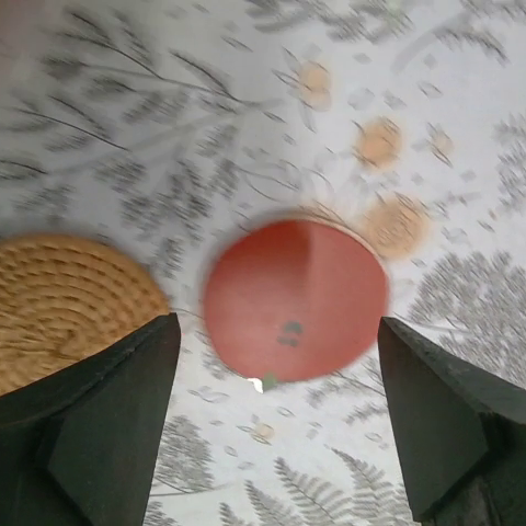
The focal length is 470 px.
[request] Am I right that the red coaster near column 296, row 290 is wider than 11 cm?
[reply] No
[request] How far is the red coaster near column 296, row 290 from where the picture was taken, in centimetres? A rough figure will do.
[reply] 21
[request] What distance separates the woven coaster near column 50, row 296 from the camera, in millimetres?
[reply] 190
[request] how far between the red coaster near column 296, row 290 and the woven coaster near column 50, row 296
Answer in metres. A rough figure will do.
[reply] 0.10
